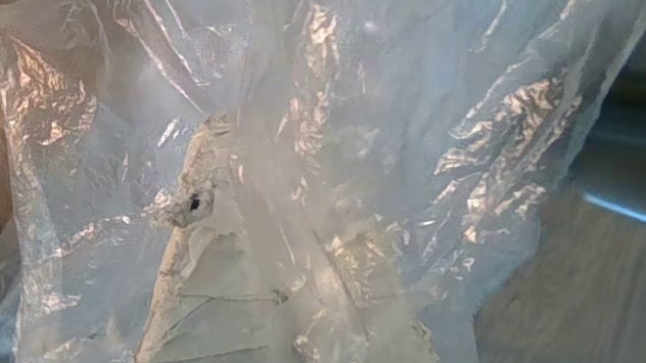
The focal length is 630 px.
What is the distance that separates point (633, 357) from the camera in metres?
0.76

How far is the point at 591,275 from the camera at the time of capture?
74.9 cm

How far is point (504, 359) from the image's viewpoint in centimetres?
75.4

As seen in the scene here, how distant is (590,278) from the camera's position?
750mm

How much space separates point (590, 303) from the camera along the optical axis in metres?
0.75

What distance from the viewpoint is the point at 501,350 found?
29.64 inches

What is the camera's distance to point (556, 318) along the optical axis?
2.469ft

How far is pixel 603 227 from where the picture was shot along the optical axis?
74.2 cm
